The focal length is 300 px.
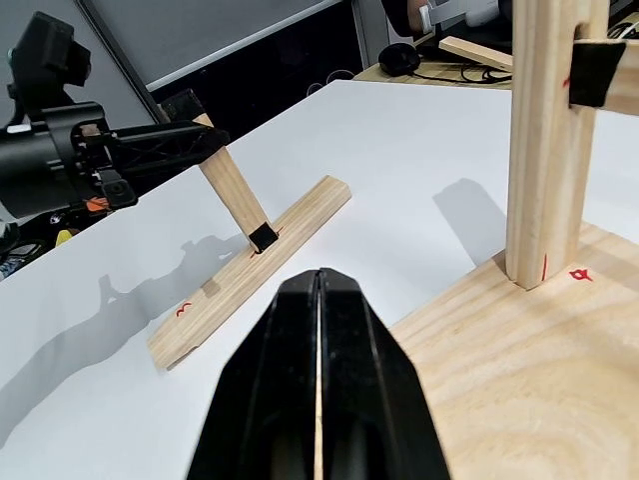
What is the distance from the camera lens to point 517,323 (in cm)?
16.0

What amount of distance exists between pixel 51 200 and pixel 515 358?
0.27 meters

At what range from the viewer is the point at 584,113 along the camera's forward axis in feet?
0.44

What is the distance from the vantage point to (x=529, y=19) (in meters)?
0.12

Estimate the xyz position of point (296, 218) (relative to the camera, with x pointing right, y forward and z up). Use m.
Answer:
(-0.024, 0.304, 0.040)

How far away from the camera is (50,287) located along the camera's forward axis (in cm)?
38.9

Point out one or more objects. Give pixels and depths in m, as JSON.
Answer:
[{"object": "seat board", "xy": [520, 369], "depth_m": 0.146}]

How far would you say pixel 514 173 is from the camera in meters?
0.15

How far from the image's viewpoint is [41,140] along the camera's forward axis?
0.531 feet

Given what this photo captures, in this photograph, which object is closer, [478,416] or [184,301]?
[478,416]

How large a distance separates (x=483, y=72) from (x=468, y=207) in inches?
12.74

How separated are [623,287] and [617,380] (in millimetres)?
54

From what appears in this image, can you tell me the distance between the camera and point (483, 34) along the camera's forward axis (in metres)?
0.50

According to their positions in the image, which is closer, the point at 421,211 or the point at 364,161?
the point at 421,211

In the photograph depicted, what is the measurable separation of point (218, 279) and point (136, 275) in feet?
0.45

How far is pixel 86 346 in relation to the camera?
29.2 centimetres

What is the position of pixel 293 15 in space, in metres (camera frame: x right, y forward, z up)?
(-0.117, 1.340, 1.069)

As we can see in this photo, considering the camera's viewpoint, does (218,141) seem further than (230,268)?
No
